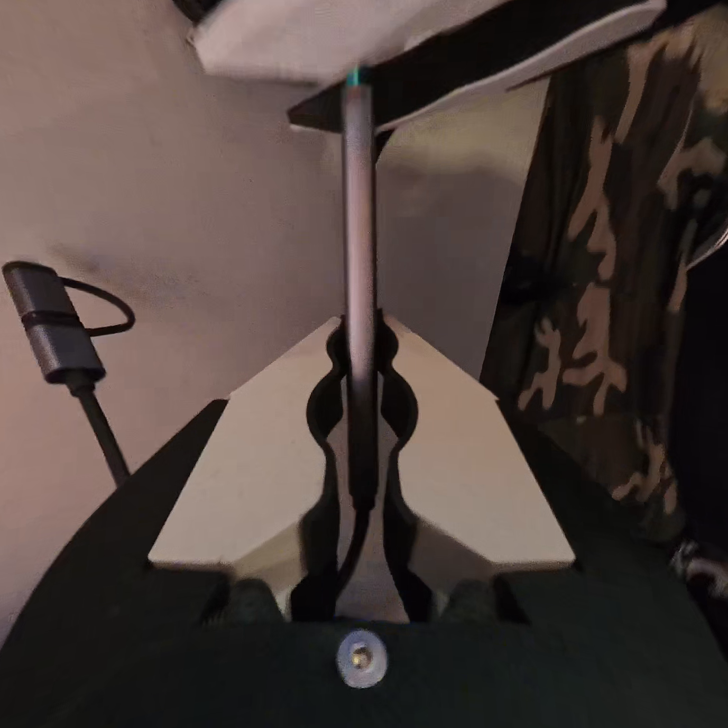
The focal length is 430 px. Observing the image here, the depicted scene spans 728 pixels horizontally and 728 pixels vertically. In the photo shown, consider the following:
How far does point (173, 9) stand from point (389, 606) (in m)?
0.336

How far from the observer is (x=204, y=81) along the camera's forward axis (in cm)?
17.5

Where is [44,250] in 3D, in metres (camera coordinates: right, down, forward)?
(-0.124, -0.044, 0.166)

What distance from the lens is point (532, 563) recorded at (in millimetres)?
63

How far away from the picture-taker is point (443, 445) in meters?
0.083

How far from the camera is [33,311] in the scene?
13.0cm

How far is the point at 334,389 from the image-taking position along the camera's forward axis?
0.106 m

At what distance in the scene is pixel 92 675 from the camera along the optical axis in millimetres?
51

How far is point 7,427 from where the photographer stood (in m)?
0.174

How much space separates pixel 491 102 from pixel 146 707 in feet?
0.900

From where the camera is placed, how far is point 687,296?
1.104 ft

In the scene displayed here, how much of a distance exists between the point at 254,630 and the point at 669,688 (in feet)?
0.162

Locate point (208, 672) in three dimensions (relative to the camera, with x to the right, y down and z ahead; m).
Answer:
(-0.017, 0.035, 0.048)

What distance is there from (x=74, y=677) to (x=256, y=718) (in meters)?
0.024

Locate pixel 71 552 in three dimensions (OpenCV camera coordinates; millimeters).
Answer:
(-44, 29, 65)

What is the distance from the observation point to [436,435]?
85 mm
